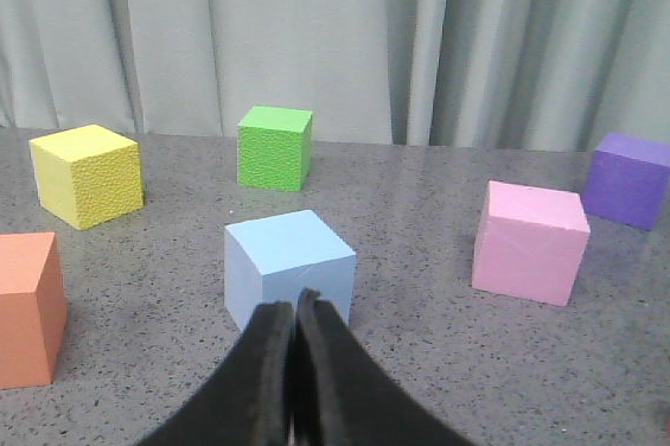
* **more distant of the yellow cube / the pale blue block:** the yellow cube
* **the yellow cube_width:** 0.09 m
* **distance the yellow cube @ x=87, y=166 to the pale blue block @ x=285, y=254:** 0.20 m
